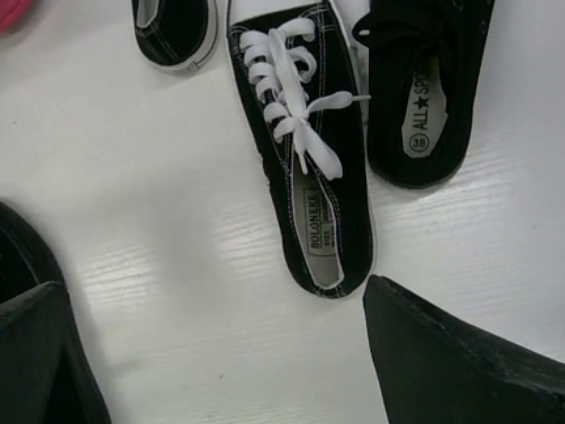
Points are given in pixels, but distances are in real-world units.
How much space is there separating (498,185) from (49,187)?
0.355 meters

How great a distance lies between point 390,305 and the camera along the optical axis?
12.9cm

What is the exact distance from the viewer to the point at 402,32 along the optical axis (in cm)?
32.4

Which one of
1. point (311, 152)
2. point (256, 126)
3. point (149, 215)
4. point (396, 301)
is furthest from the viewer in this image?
point (149, 215)

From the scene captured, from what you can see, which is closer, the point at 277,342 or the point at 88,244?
the point at 277,342

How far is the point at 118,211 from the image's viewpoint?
1.368 feet

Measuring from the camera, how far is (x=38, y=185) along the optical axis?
43.5 cm

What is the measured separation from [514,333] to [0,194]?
0.425 meters

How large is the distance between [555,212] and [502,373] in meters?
0.312

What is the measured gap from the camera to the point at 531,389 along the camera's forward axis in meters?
0.072

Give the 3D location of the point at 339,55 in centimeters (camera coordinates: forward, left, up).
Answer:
(36.5, -3.9, 10.8)

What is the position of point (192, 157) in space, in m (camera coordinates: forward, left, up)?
(0.410, 0.072, 0.043)

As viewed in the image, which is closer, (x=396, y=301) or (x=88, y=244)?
(x=396, y=301)

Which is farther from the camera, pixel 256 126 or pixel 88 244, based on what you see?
pixel 88 244

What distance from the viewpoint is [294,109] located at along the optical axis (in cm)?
31.4

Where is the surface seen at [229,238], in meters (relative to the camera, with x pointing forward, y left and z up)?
(0.396, 0.041, -0.021)

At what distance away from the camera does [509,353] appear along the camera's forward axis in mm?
93

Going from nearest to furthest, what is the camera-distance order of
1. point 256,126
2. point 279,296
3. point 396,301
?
point 396,301, point 256,126, point 279,296

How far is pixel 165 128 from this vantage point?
0.417 meters

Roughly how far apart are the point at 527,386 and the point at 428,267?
0.301 m

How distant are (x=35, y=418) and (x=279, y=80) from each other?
255mm

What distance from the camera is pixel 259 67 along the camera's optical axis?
334 mm

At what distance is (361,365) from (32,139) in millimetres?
335
